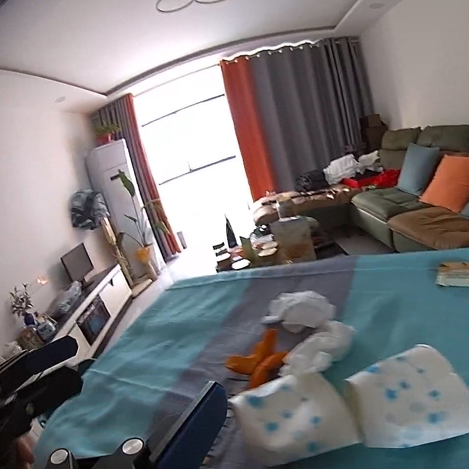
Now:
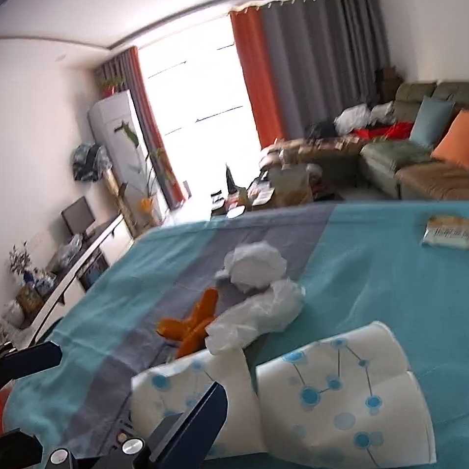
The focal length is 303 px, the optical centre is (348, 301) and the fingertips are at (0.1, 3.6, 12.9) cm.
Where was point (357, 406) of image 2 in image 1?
[424, 397]
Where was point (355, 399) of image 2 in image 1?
[422, 393]
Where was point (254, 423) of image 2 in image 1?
[349, 422]
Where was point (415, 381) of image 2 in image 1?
[459, 378]
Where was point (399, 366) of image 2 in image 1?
[446, 370]
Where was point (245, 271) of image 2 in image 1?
[299, 314]
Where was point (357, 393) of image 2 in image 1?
[422, 389]
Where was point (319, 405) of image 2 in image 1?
[399, 400]
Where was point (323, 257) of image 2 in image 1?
[358, 301]
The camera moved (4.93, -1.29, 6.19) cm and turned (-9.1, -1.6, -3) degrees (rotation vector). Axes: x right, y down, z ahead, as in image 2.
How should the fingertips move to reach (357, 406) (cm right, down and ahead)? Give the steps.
Match in image 1: (424, 397)
Lens distortion: too large to triangulate
Depth by eye ≈ 13.5 cm
Right of the camera ≈ 0.4 cm
Down from the camera ≈ 4.9 cm
Offset = (right, down, depth) - fingertips = (0.4, 4.9, 13.5) - (0.1, 3.6, 12.9) = (0.3, 1.3, 0.6) cm
Between the fingers? maybe
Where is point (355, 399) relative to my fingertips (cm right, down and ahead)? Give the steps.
Match in image 1: (422, 393)
Lens distortion: small
With the camera's turn undone = (422, 393) rotated by (9.1, 1.6, 3) degrees = (425, 347)
Parallax in x = 425 - 355 = 70 px
Pixels from centre = 425 - 348 = 77 px
Depth = (focal length * move right - pixels from centre * move ahead) / parallax = (303 * 4.93 - 77 * 6.19) / 70 = (1493.79 - 476.63) / 70 = 1017.16 / 70 = 14.5 cm
Right of the camera = (x - centre x) * depth / focal length = (355 - 348) * 14.5 / 303 = 0.3 cm
Down from the camera = (y - centre y) * depth / focal length = (399 - 301) * 14.5 / 303 = 4.7 cm
Offset = (right, down, depth) - fingertips = (0.3, 4.7, 14.5) - (0.1, 3.6, 12.9) = (0.2, 1.1, 1.6) cm
Between the fingers? maybe
